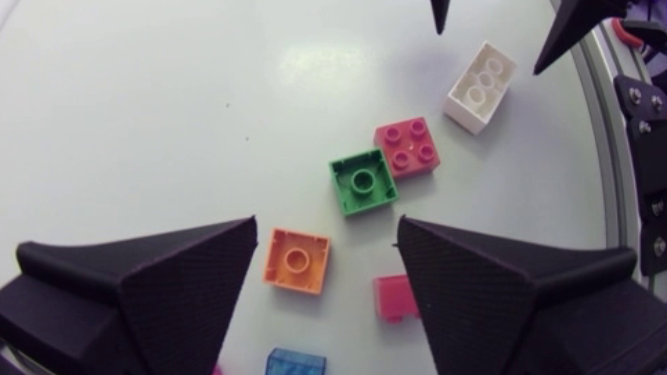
Question: Which one is more distant from the lens: the red four-stud brick @ x=407, y=147 or the spot at x=155, y=111?
A. the spot at x=155, y=111
B. the red four-stud brick @ x=407, y=147
Answer: A.

Question: Which one is more distant from the lens: the spot at x=179, y=318 or the orange brick @ x=295, y=260?
A. the spot at x=179, y=318
B. the orange brick @ x=295, y=260
Answer: B.

Question: Which one is more distant from the lens: the green brick @ x=363, y=180 or the spot at x=186, y=96?
A. the spot at x=186, y=96
B. the green brick @ x=363, y=180
Answer: A.

Question: Depth of the spot at x=341, y=183 from the viewer?
A. 0.365 metres
B. 0.180 metres
Answer: B.

Question: What's the distance from my viewpoint to the spot at x=224, y=150?
A. 0.095 metres
B. 0.201 metres
Answer: B.

Question: distance from the red four-stud brick @ x=407, y=147 to the orange brick @ x=295, y=260?
A. 0.090 metres
B. 0.016 metres
C. 0.051 metres
D. 0.028 metres
Answer: A.

Question: closer to camera: the spot at x=508, y=248 or the spot at x=419, y=338?
A. the spot at x=508, y=248
B. the spot at x=419, y=338
Answer: A.

